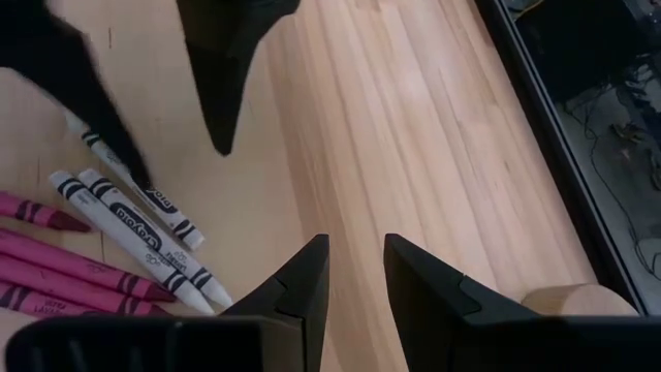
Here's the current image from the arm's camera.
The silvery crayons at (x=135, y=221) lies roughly 4.2 in from the fingertips.
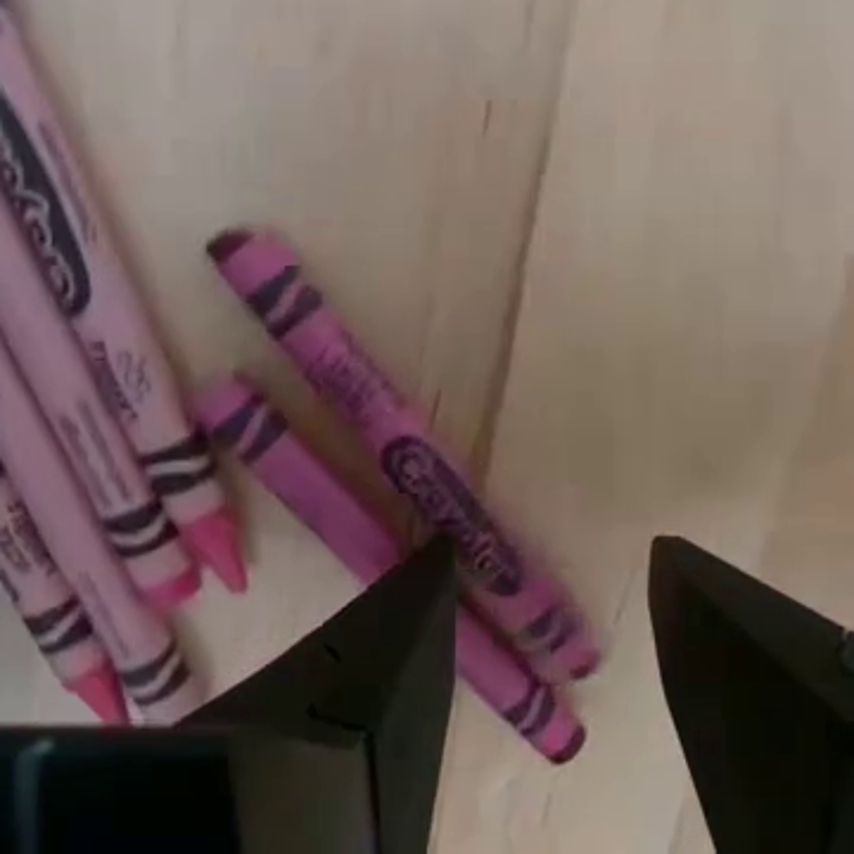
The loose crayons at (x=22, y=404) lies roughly 2.9 in from the fingertips.
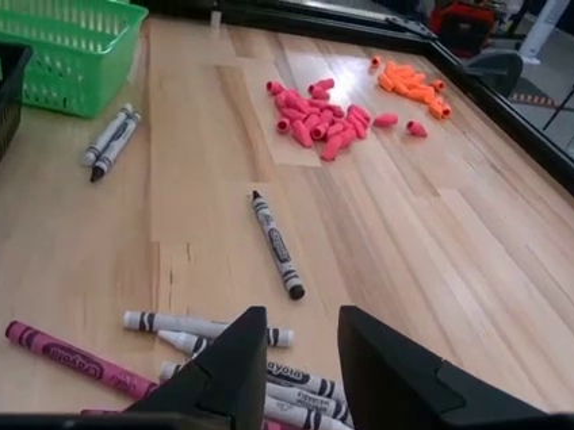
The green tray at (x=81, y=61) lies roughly 10.6 in from the fingertips.
